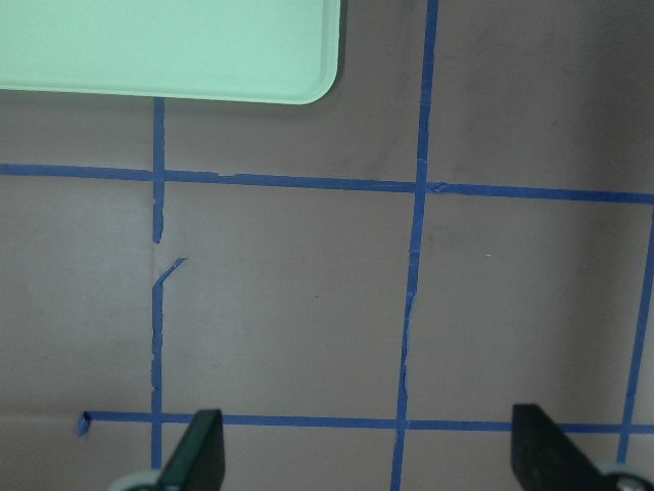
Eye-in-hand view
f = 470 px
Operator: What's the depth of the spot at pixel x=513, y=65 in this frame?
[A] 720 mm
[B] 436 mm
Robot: B
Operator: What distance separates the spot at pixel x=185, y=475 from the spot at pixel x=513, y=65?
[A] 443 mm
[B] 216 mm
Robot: A
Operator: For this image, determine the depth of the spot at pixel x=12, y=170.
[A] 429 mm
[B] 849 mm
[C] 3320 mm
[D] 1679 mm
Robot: A
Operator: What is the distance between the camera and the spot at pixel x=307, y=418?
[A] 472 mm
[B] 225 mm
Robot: A
